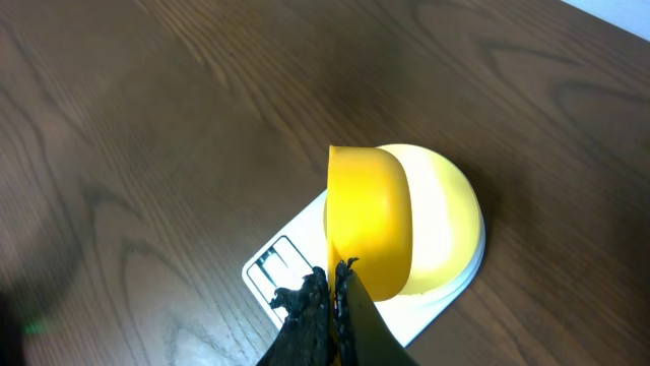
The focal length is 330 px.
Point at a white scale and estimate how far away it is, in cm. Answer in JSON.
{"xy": [295, 250], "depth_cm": 32.2}
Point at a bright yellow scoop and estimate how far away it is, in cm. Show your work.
Position in the image: (369, 229)
Opposite edges: (326, 223), (410, 223)
Size in the image = 410 - 326 = 84 px
Actual size: about 3.1 cm
Distance from the camera = focal length * actual size / size in the image = 330 * 3.1 / 84 = 12.2 cm
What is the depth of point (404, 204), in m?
0.12
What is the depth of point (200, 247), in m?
0.36
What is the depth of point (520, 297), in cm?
29.2
